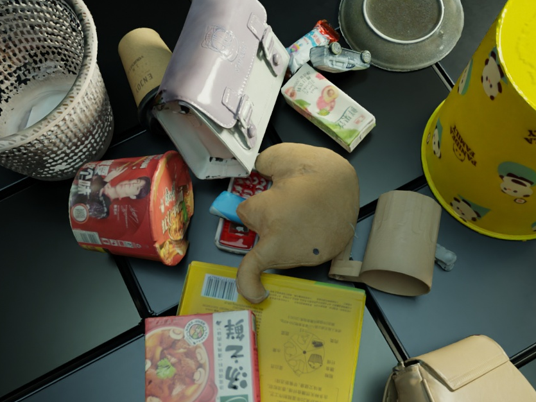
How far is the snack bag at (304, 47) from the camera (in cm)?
82.2
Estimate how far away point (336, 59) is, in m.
0.772
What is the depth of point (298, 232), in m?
0.644
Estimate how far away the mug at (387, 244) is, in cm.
71.1
